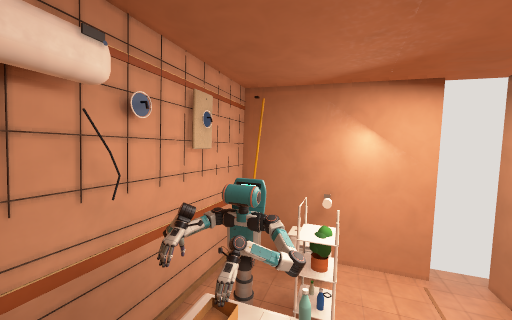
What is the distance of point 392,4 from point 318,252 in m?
1.953

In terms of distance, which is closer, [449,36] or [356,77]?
[449,36]

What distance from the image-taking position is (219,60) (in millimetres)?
2606

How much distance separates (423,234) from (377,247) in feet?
1.923

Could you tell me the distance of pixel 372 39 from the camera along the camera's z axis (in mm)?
1984

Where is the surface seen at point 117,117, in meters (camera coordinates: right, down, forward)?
(-0.991, -0.304, 1.691)

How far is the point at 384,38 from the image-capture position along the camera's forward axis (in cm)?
195.9

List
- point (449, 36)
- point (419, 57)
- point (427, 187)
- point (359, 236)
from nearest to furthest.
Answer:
point (449, 36) → point (419, 57) → point (427, 187) → point (359, 236)

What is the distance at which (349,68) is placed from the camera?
2.716m

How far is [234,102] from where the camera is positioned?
345.2cm

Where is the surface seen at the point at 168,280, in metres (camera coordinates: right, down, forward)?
(-0.845, 1.164, 2.284)

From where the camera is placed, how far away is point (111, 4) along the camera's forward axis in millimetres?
1603

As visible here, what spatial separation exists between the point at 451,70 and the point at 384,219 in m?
1.955

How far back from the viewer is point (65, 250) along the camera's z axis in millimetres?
1413

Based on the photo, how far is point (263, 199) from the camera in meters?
1.591

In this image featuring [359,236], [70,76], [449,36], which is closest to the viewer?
[70,76]

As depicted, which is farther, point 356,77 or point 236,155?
point 236,155

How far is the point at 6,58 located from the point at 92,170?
75.8 cm

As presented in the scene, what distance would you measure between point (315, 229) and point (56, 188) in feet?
6.815

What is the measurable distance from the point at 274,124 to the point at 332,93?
0.948 meters

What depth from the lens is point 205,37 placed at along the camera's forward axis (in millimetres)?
2056

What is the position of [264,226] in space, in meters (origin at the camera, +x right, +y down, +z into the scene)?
(0.054, 0.425, 1.509)
